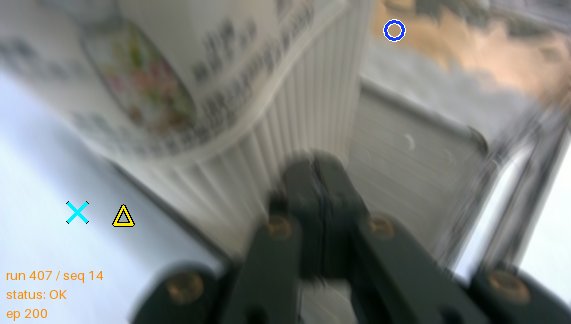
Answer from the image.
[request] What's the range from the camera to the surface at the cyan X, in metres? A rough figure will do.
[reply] 0.18 m
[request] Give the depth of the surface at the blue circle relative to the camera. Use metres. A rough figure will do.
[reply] 0.17 m
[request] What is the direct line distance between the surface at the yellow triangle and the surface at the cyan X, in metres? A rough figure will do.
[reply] 0.03 m
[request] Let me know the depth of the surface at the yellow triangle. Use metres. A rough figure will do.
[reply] 0.18 m
